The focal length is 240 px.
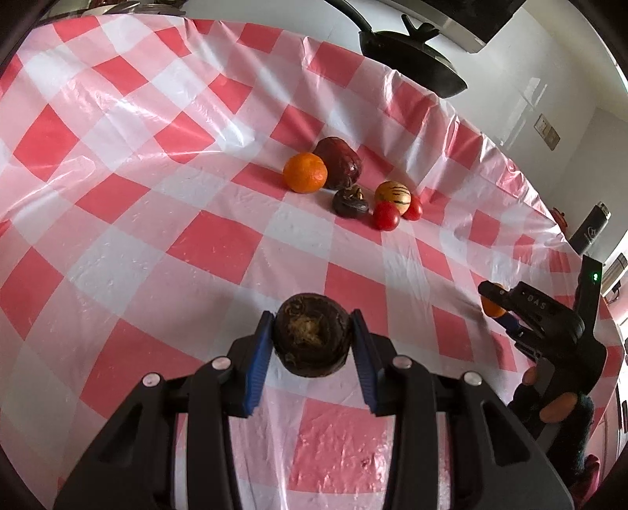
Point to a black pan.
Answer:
(412,59)

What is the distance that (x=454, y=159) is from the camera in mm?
278

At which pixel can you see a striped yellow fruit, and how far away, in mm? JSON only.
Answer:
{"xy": [392, 192], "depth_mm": 275}

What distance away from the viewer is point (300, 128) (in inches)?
11.25

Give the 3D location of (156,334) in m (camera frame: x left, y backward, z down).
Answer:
(0.084, -0.106, 0.041)

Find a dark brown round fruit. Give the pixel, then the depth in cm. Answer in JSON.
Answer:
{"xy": [311, 339], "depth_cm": 10.1}

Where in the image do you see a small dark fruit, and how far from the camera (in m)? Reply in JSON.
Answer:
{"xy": [350, 202], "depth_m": 0.245}

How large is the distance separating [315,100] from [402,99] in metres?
0.110

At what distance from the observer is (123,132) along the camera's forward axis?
150 mm

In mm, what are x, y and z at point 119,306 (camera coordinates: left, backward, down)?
(111, -103, 27)

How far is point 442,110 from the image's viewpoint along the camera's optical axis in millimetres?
229

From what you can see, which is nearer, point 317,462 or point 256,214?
point 317,462

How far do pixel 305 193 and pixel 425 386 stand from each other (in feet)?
0.725

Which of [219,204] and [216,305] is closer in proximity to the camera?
[216,305]

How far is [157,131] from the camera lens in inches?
7.09

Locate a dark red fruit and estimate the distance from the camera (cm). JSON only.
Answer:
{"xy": [339, 163], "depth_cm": 25.9}

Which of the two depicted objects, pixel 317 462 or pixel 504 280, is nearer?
pixel 317 462

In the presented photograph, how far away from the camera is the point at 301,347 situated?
100 millimetres

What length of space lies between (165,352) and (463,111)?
83.83 inches

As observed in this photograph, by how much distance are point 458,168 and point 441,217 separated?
0.082 m

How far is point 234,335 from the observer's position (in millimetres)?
126

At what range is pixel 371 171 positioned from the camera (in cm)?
31.5
